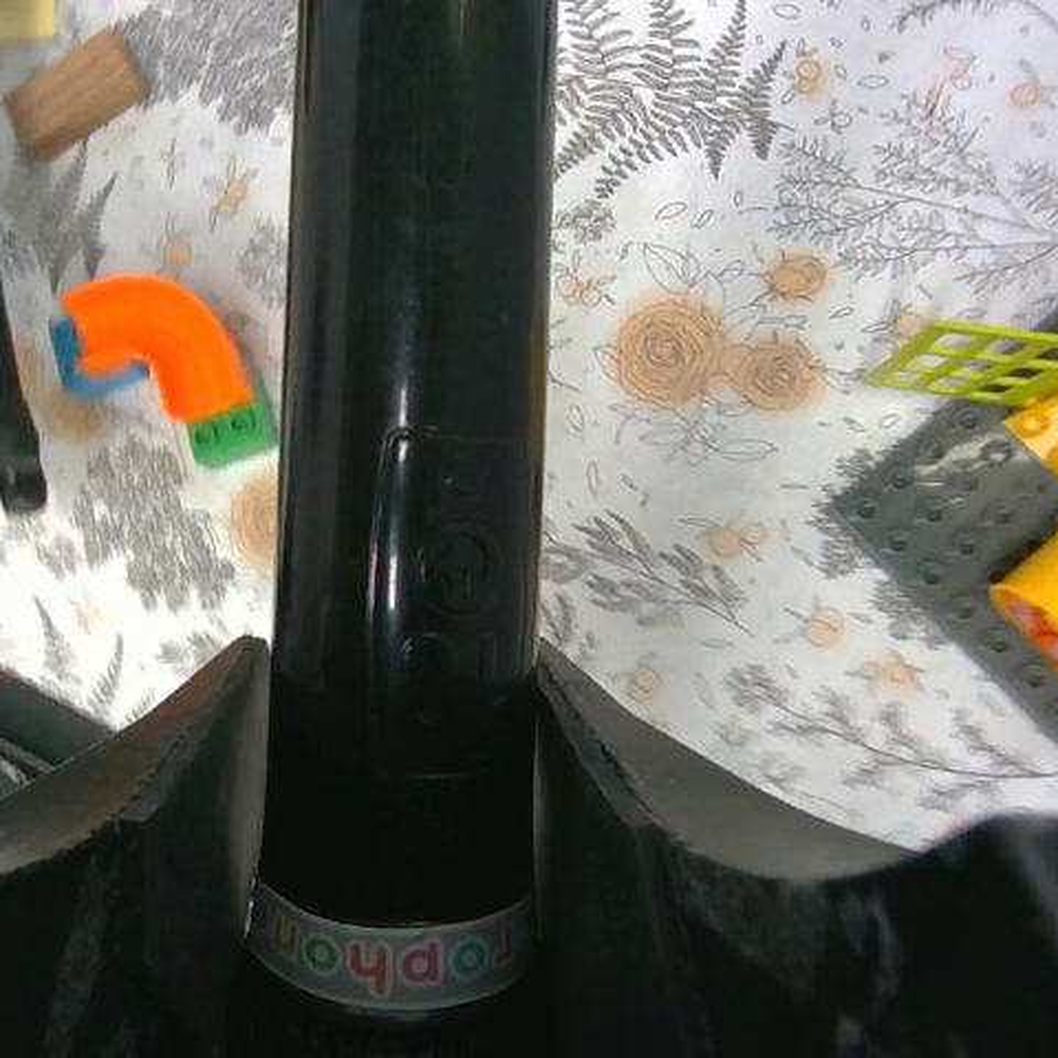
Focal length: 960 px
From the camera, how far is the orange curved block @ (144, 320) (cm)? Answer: 37.8 cm.
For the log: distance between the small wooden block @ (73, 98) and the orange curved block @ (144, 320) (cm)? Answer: 12.1 cm.
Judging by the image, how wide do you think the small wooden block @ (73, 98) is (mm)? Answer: 31 mm.
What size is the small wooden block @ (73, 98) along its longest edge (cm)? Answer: 6.0 cm.
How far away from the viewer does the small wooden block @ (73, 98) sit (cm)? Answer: 41.6 cm.
